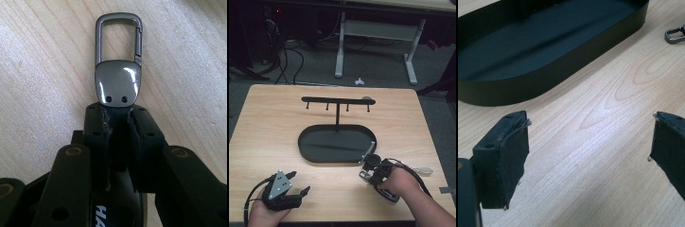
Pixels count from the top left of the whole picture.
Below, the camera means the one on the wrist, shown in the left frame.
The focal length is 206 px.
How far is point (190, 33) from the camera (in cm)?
9.9
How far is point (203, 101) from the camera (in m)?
0.106
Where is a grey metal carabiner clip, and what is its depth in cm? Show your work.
Location: (119, 56)
Edge pixels: (96, 59), (141, 60)
Size in the image = sqrt((141 - 96)**2 + (60 - 59)**2) = 45 px
Real size ~ 2.2 cm
Distance = focal length * real size / size in the image = 206 * 2.2 / 45 = 10.1 cm
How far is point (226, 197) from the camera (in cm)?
5.2
